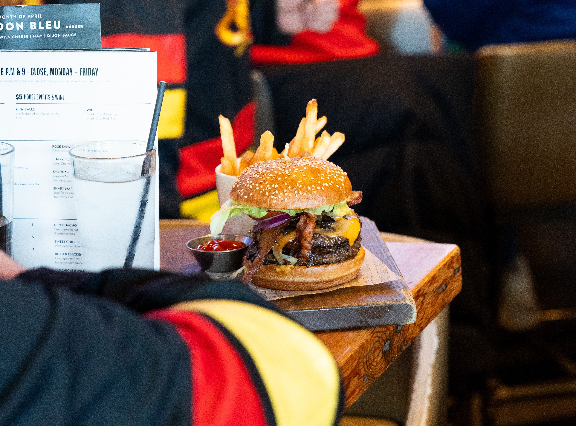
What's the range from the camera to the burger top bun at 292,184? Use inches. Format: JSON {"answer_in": 34.0}
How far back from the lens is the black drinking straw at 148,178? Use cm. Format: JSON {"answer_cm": 77.4}
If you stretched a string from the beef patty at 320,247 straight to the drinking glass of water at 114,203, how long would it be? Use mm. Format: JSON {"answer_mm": 218}
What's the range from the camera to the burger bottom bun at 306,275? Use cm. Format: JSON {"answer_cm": 84.7}
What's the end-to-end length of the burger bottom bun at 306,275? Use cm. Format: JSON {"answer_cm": 10.4}
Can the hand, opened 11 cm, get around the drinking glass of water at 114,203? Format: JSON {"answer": true}
